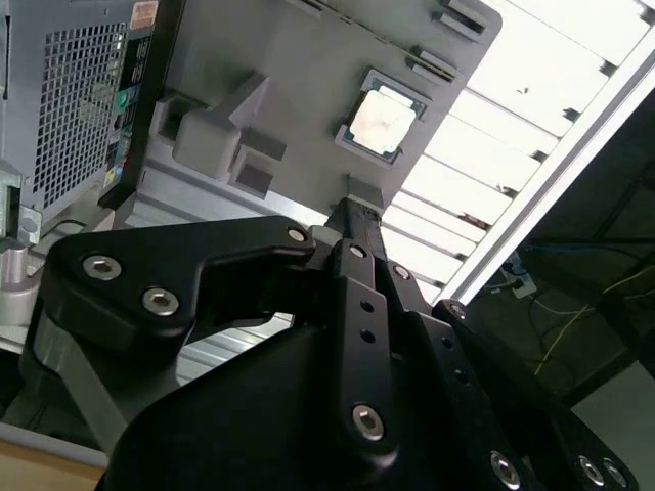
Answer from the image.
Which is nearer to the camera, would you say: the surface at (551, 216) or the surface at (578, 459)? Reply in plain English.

The surface at (578, 459), it seems.

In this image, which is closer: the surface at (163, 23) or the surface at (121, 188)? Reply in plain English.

The closer one is the surface at (163, 23).

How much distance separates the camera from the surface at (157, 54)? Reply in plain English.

Looks like 30.8 cm.

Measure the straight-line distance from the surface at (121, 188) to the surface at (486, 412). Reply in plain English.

I'd say 36.1 cm.

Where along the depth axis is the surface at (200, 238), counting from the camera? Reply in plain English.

Looks like 9.1 cm.

